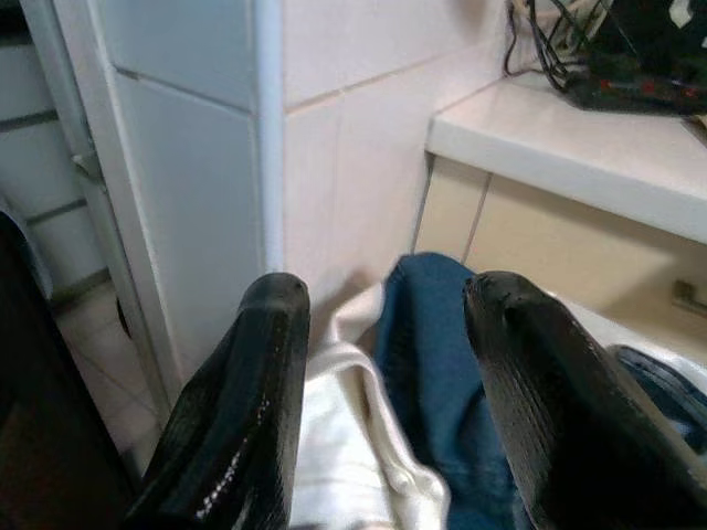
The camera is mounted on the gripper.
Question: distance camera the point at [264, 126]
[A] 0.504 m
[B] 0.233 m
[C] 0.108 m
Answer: [B] 0.233 m

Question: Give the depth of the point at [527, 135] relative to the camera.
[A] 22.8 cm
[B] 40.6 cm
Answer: [B] 40.6 cm

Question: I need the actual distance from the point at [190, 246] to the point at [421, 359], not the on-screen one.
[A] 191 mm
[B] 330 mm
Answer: [A] 191 mm

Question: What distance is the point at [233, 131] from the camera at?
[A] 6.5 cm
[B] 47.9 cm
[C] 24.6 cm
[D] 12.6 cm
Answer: [C] 24.6 cm

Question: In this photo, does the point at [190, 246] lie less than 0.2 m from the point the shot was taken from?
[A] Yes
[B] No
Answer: [B] No

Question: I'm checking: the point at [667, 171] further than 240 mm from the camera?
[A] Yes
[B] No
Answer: [A] Yes

